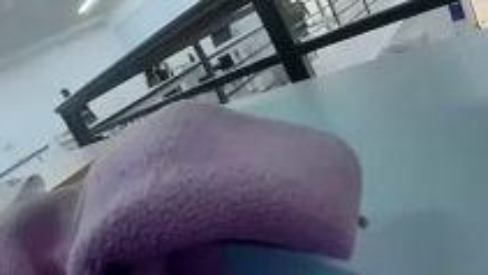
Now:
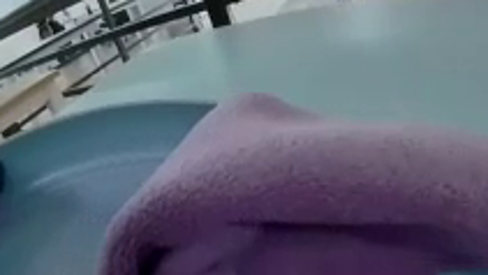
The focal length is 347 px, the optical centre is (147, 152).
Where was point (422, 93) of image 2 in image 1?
[471, 208]
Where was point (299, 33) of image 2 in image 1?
[359, 97]
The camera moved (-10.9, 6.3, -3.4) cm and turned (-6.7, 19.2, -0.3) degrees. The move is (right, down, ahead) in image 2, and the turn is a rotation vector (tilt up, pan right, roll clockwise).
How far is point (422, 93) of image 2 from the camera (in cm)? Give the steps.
Match in image 1: (471, 208)
Lens distortion: too large to triangulate
Estimated depth ≈ 25.5 cm
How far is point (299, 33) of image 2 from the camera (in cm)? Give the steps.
Match in image 1: (359, 97)
Lens distortion: too large to triangulate
Estimated depth ≈ 50.6 cm
